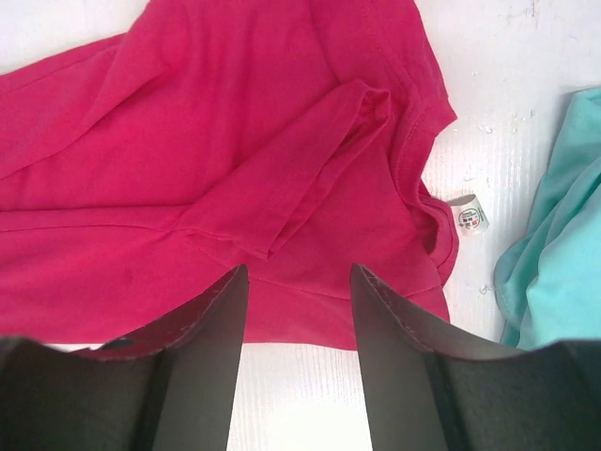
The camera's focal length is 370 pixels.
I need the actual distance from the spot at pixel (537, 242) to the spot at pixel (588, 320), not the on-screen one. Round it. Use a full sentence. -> From the spot at pixel (537, 242) to the spot at pixel (588, 320) it is 6cm.
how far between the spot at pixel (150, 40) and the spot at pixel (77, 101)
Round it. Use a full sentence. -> Going straight from the spot at pixel (150, 40) to the spot at pixel (77, 101) covers 7cm.
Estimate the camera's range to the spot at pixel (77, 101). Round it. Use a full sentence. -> The camera sees the spot at pixel (77, 101) at a depth of 27cm.
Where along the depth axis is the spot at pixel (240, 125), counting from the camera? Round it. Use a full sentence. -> Looking through the camera, the spot at pixel (240, 125) is about 27cm away.
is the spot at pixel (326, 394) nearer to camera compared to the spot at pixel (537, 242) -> No.
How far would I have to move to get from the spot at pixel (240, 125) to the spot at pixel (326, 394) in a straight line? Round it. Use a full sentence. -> Going straight from the spot at pixel (240, 125) to the spot at pixel (326, 394) covers 23cm.
